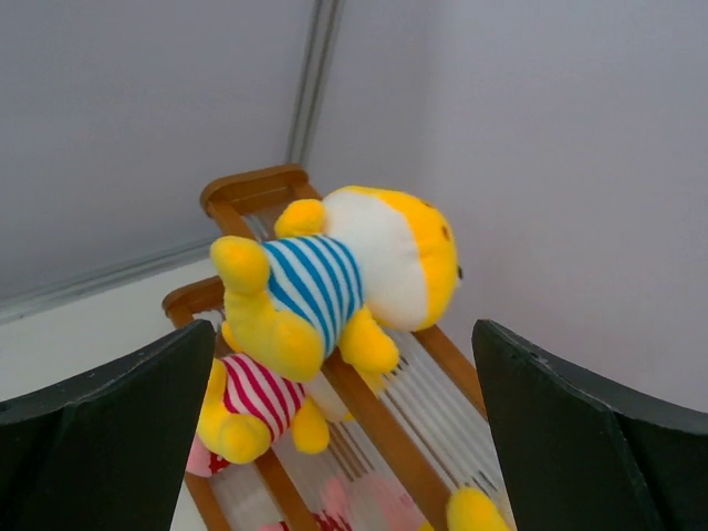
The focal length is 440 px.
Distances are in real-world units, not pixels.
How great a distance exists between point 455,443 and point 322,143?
548mm

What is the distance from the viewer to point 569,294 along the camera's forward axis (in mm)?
470

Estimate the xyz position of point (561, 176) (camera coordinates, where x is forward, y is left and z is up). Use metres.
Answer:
(0.434, -0.209, 0.094)

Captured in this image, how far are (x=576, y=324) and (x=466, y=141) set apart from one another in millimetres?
242

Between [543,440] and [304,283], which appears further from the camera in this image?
[304,283]

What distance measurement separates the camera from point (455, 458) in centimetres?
29.4

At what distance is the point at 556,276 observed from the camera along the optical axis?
47.4 centimetres

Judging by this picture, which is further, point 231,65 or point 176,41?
point 231,65

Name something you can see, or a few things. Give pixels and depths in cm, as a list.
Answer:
- blue-striped shirt (315, 277): 25.6 cm

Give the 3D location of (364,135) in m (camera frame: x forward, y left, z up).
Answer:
(0.636, -0.016, 0.196)

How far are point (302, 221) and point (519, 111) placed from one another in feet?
0.957

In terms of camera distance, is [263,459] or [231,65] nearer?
[263,459]

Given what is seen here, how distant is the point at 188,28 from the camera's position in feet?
1.674

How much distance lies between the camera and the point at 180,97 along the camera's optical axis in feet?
1.857

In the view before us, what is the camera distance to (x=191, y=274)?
2.227 ft

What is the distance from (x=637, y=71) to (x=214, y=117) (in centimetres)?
51.2

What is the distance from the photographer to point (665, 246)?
38.3 centimetres

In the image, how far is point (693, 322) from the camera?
0.386 meters
